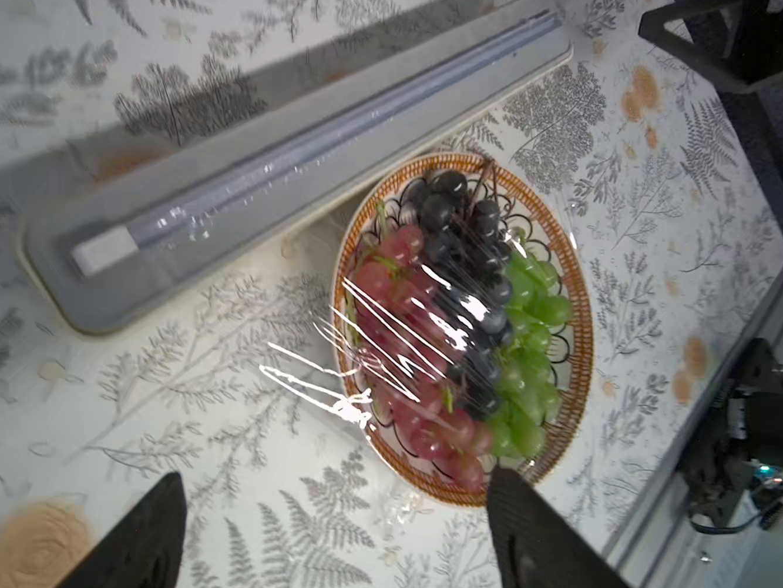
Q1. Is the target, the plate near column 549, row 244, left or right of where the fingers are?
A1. right

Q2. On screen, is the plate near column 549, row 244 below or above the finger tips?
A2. above

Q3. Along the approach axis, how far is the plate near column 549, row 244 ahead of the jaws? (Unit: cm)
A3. 20.3

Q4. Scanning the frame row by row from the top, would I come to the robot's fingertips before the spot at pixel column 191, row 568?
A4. yes

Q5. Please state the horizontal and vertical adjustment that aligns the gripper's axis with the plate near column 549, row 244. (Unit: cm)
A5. right: 15.8, then down: 3.2

